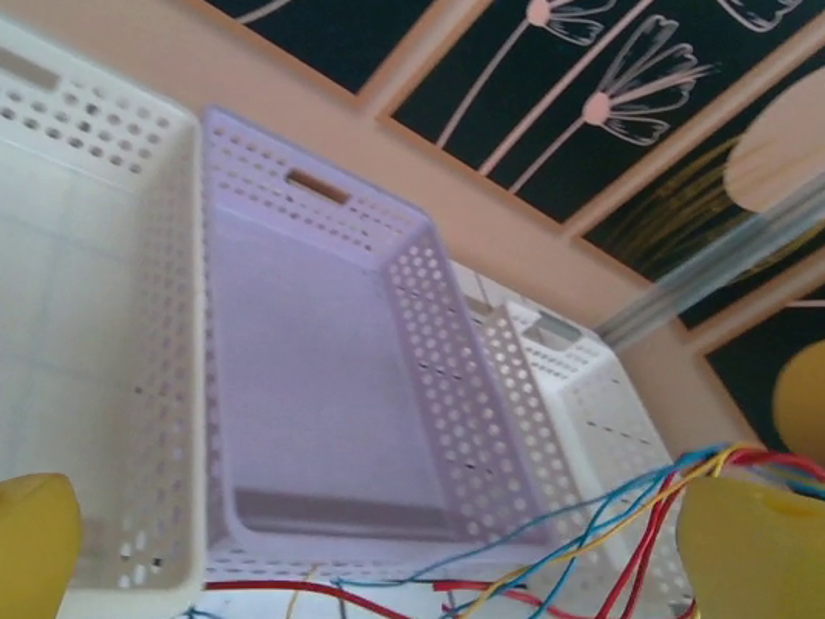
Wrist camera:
In this wrist-cam shot, is the white basket located at (42, 284) on the left or the right side of the fingers?
(a) right (b) left

b

Left/right offset of the lilac basket located at (364, 445) with respect to the end effector?

0.3 inches left.

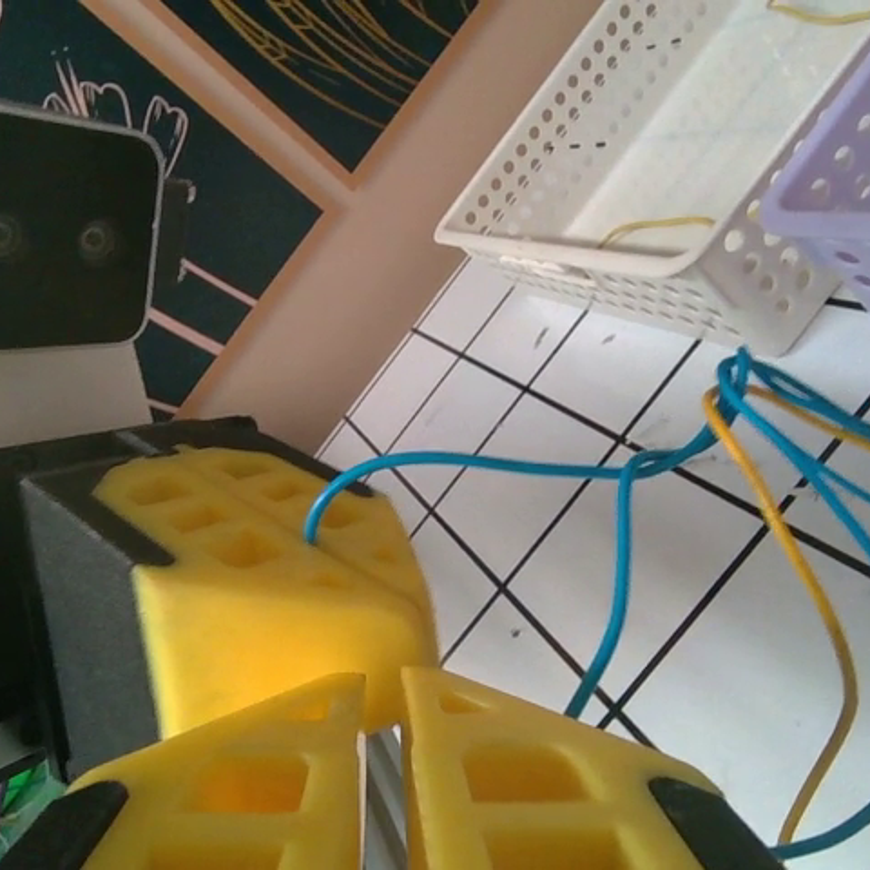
In this wrist-cam shot, is the lilac basket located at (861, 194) on the left or the right side of the fingers?
(a) left (b) right

b

